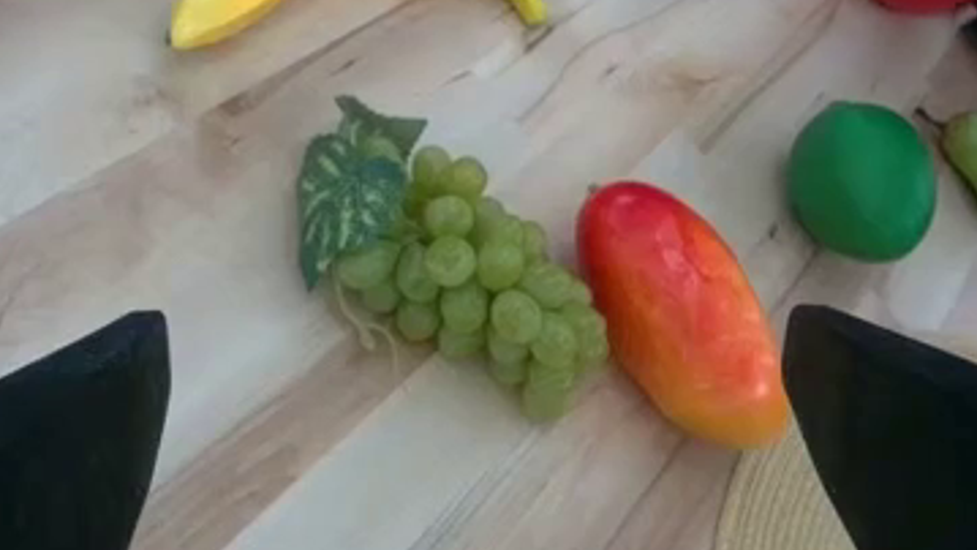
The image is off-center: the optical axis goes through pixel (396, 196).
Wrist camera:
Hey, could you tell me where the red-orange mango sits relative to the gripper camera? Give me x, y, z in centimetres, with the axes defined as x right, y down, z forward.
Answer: (11.2, 4.4, 34.3)
